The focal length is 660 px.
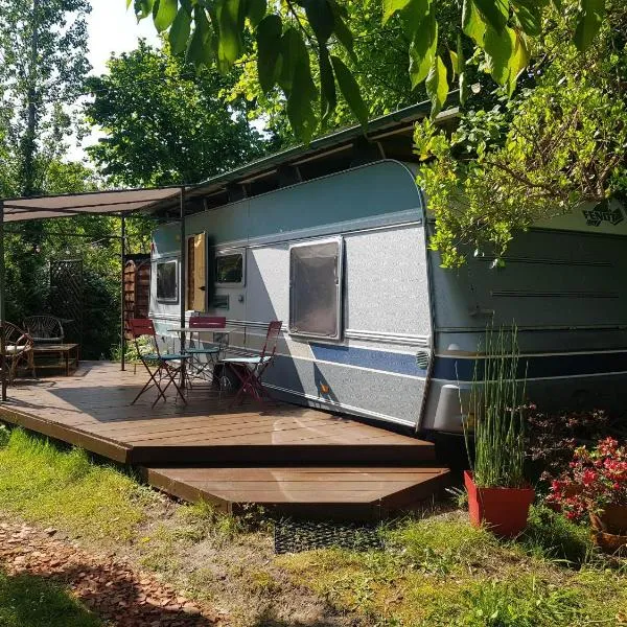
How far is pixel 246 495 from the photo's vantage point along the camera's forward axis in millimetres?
4680

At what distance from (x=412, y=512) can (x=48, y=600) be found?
2.51m

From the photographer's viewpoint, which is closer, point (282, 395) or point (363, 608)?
point (363, 608)

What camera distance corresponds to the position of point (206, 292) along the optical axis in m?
9.13

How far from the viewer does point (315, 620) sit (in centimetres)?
335

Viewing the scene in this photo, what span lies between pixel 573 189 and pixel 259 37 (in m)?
4.31

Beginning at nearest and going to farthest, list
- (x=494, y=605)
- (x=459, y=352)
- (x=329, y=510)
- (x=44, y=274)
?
(x=494, y=605)
(x=329, y=510)
(x=459, y=352)
(x=44, y=274)

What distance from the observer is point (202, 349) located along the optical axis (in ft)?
27.6

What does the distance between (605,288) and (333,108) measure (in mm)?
5550

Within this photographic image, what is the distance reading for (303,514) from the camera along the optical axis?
180 inches

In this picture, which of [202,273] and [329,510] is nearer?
[329,510]

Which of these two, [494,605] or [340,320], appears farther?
[340,320]

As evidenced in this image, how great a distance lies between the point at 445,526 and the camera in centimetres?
447

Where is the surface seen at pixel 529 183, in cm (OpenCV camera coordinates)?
(159, -96, 484)

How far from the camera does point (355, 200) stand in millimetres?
6340

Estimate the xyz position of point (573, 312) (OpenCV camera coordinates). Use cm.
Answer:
(245, 0, 620)

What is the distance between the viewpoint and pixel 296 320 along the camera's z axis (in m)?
7.20

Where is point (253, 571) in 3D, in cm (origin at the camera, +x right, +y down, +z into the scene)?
(-35, 151, 386)

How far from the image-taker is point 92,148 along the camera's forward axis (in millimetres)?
15961

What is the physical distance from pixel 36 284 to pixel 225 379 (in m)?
7.04

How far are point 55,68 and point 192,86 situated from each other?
23.5 ft

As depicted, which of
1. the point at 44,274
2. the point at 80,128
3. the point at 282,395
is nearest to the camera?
the point at 282,395

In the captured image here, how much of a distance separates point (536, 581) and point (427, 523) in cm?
102
